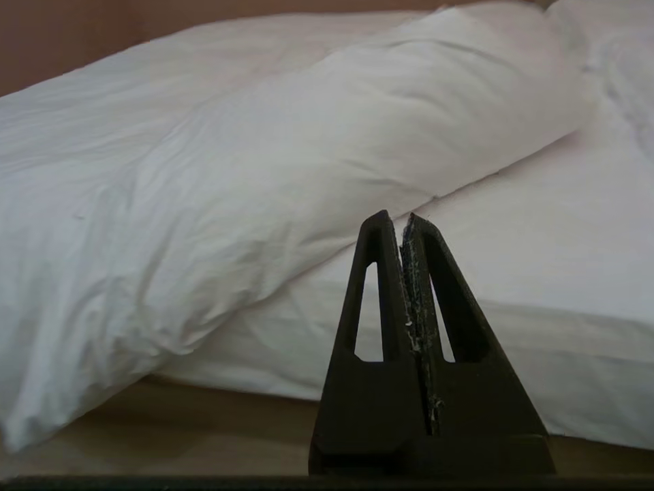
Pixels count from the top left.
Prompt: More than 200 mm between the camera and the spot at (589, 387)?
(A) No
(B) Yes
Response: (B)

Prompt: Does the spot at (28, 104) lie beyond 2600 mm of the camera?
(A) Yes
(B) No
Response: (B)

Prompt: Quick one: the spot at (88, 51) nearer the lens than the spot at (607, 76)?
(A) No
(B) Yes
Response: (A)

Prompt: What is the depth value of the spot at (349, 237)?
(A) 579 mm
(B) 962 mm
Response: (A)

Prompt: Estimate the camera's range to the spot at (380, 195).
(A) 1220 mm
(B) 5640 mm
(C) 568 mm
(D) 2623 mm
Response: (C)

Prompt: Taking depth into account, what's the distance between the spot at (607, 76) and the spot at (349, 237)?
(A) 1490 mm
(B) 828 mm
(C) 2682 mm
Response: (B)

